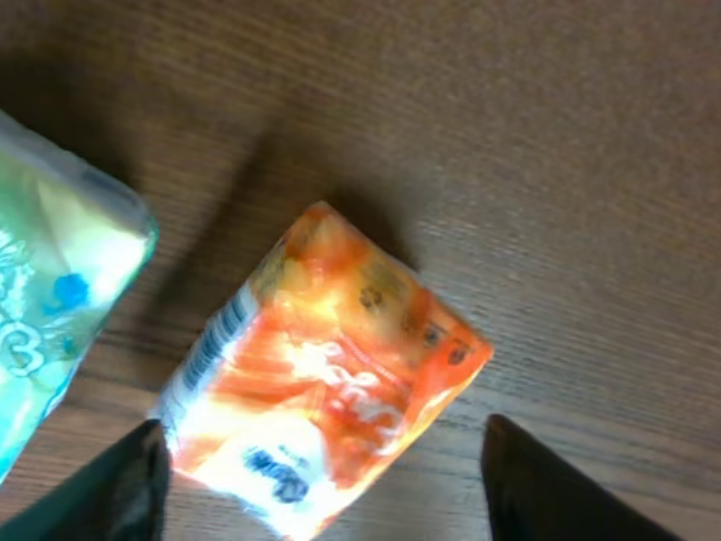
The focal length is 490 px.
How far from the camera would you say point column 248, row 305 is?
A: 20.1 centimeters
B: 38.8 centimeters
C: 5.4 centimeters
D: 10.4 centimeters
D
What distance is there between point column 92, row 114 and point column 257, row 284?
A: 7.7 centimeters
B: 3.6 centimeters
C: 5.3 centimeters
D: 11.3 centimeters
C
distance point column 248, row 305 and point column 325, row 426
A: 3.4 centimeters
B: 1.8 centimeters
A
From the viewpoint of this shot, is point column 158, row 119 under 22 centimeters away?
A: Yes
B: No
A
At what distance from the camera does point column 257, row 284 appear?
A: 18.0 centimeters
B: 10.5 centimeters
B
which one closer to camera, point column 491, row 475 or point column 141, row 197?
A: point column 141, row 197
B: point column 491, row 475
B
